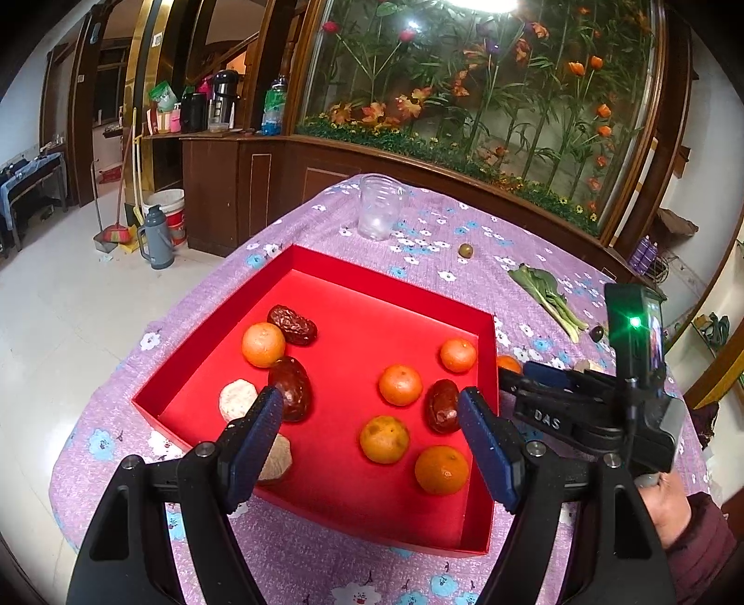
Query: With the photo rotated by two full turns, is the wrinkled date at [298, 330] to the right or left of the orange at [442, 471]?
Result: left
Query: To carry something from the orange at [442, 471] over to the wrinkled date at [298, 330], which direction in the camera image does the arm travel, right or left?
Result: left
